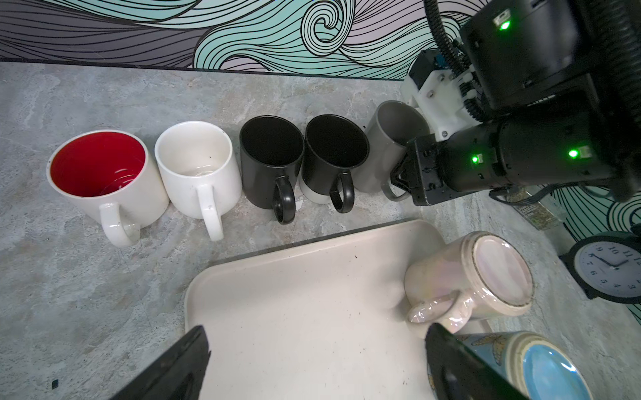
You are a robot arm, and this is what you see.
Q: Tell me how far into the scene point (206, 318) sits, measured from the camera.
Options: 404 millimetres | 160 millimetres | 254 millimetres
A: 254 millimetres
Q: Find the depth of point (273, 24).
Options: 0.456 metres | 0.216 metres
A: 0.456 metres
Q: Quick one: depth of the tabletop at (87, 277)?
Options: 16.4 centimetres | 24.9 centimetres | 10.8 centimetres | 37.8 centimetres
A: 24.9 centimetres
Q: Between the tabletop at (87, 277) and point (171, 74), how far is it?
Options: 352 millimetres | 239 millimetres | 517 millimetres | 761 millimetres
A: 352 millimetres
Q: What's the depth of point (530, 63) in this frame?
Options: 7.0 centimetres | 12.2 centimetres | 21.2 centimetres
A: 12.2 centimetres
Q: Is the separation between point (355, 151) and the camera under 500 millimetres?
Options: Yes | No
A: Yes
